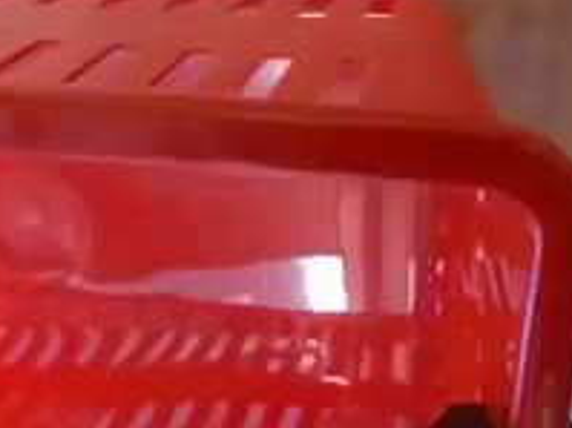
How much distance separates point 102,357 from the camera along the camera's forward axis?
17.7 centimetres

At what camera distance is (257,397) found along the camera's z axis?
17.0 cm

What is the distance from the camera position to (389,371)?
0.531ft

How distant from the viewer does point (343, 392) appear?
16.6cm

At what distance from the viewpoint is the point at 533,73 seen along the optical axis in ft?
0.38

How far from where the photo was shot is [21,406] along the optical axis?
17.9 cm
